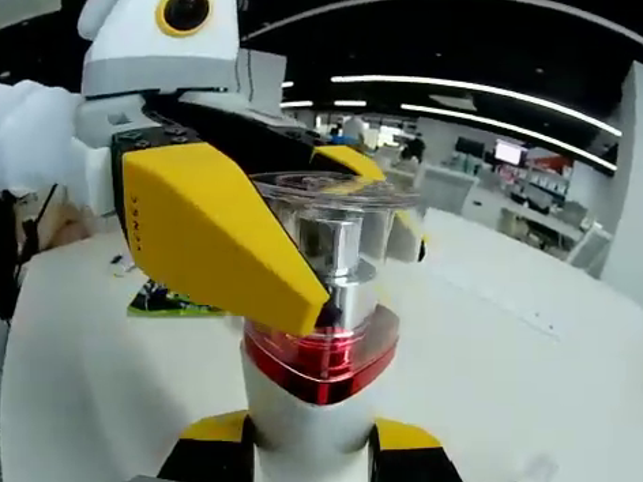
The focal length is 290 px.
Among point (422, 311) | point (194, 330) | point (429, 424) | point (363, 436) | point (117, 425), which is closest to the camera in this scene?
point (363, 436)

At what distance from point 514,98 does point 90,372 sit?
5610 millimetres

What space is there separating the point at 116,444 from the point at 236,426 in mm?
134

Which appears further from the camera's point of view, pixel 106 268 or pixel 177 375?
pixel 106 268

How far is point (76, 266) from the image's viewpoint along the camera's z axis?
1.108 ft

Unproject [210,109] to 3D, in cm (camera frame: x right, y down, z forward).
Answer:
(-4.9, -6.1, 11.4)

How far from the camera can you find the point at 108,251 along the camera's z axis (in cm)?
39.7

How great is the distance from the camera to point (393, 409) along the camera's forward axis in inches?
7.44

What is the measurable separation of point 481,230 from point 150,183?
0.96 metres

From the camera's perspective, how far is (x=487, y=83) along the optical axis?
369.8cm

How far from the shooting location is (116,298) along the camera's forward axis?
27.8 centimetres

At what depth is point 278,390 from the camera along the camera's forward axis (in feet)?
0.22

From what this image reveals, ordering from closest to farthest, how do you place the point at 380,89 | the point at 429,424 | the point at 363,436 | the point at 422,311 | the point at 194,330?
1. the point at 363,436
2. the point at 429,424
3. the point at 194,330
4. the point at 422,311
5. the point at 380,89

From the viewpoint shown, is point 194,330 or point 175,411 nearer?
point 175,411

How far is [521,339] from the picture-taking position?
0.951ft

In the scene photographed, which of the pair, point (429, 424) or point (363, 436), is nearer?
point (363, 436)

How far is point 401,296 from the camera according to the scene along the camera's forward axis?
0.36 m

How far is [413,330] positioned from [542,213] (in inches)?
113.85

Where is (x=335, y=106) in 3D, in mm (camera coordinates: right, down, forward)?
(286, -2646, 5229)

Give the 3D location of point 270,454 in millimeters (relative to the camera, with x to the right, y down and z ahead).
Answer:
(-18, 73, 79)

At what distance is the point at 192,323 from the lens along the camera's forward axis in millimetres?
261

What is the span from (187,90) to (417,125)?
5.58 m

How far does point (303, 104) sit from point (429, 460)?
233.12 inches
